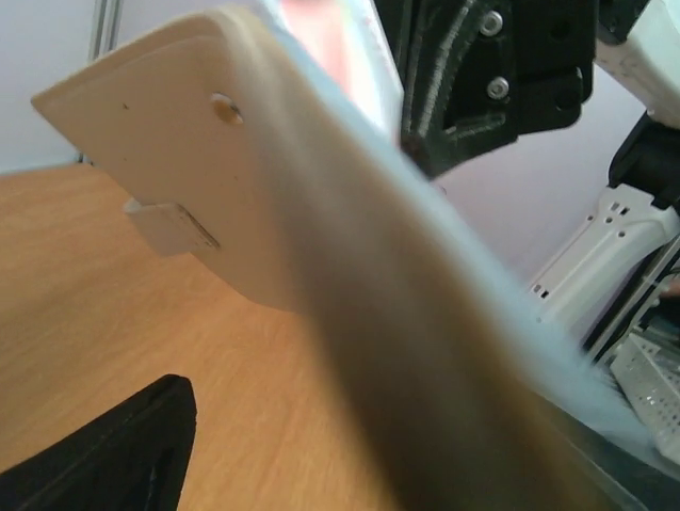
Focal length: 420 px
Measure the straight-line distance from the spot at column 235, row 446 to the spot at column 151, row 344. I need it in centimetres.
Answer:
15.2 cm or so.
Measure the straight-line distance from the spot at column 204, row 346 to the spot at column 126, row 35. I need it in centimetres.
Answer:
59.4 cm or so.
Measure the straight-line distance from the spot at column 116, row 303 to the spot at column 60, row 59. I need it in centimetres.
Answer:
47.1 cm or so.
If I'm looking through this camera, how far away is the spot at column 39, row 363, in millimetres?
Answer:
Depth: 381 mm.
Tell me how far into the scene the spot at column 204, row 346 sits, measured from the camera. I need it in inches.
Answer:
The camera is 19.0 in from the spot at column 204, row 346.
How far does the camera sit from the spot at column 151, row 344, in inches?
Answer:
It's about 17.9 in away.
